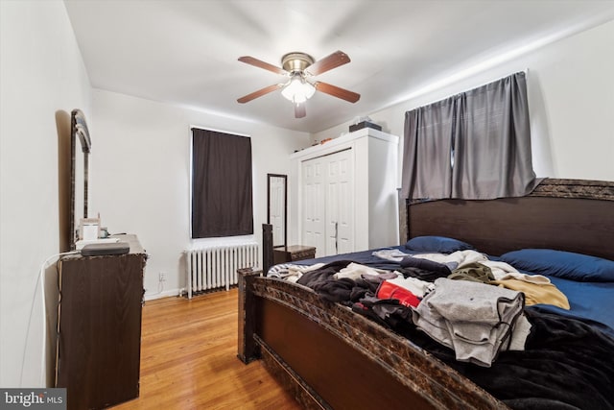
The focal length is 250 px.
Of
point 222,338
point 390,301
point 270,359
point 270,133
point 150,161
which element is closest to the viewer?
point 390,301

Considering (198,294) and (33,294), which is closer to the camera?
(33,294)

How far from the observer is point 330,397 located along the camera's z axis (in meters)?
1.25

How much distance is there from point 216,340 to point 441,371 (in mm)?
2104

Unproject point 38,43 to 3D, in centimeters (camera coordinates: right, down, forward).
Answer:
(-134, -80, 124)

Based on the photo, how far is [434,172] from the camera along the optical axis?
2.95m

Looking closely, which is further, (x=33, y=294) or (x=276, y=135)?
(x=276, y=135)

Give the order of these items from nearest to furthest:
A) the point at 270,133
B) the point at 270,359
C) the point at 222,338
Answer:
the point at 270,359, the point at 222,338, the point at 270,133

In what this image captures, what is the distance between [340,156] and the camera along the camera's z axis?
3.62m

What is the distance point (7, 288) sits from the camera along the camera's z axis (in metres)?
0.91

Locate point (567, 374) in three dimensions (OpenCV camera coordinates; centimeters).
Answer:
(75, 49, 71)

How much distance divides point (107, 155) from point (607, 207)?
4.93 meters

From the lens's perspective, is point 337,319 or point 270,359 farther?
point 270,359

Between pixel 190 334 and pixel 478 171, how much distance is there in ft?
10.9

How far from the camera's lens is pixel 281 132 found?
177 inches

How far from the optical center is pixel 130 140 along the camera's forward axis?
3170mm

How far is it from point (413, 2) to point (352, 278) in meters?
1.93

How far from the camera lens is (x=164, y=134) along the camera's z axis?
3404 millimetres

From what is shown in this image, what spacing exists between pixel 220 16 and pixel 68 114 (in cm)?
131

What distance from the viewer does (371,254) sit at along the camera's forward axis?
2.53 m

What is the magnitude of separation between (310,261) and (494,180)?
6.59ft

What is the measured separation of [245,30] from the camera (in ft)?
6.55

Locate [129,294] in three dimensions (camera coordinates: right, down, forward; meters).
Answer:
(-1.14, 0.57, 1.59)
